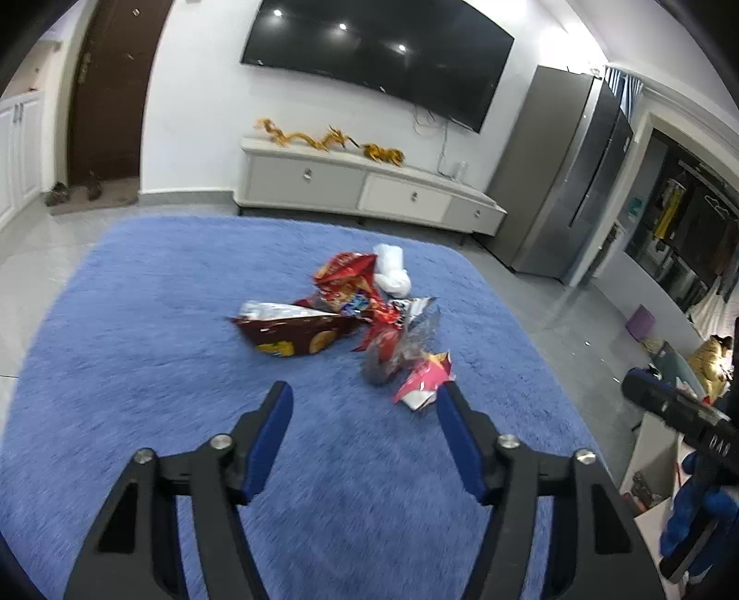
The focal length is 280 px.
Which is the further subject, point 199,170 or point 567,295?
point 567,295

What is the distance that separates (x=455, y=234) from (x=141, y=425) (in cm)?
223.7

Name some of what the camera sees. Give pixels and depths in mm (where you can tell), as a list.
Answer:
- white crumpled bag [390,270]: 318 mm
- pink wrapper [423,381]: 209 mm
- blue rug [139,333]: 183 mm
- dark red chip bag [296,330]: 210 mm
- clear plastic bag [397,351]

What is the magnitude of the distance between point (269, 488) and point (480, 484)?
5.18 inches

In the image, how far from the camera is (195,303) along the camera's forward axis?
0.228 metres

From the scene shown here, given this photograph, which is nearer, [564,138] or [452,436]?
[452,436]

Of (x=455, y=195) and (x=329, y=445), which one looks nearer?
(x=329, y=445)

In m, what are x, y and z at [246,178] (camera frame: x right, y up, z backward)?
(-0.546, 0.606, -1.112)

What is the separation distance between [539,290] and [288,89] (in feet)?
7.104

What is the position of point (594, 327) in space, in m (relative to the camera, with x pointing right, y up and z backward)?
(1.924, -0.142, -1.813)

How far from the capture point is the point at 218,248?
0.984 ft

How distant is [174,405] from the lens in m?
0.155

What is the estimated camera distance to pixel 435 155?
167.4 centimetres

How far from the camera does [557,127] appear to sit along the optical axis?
4.384ft

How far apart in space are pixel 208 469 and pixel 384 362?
0.165 m

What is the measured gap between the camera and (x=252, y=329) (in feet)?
0.617

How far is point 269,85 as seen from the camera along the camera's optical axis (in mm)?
1035

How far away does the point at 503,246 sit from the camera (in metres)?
1.956
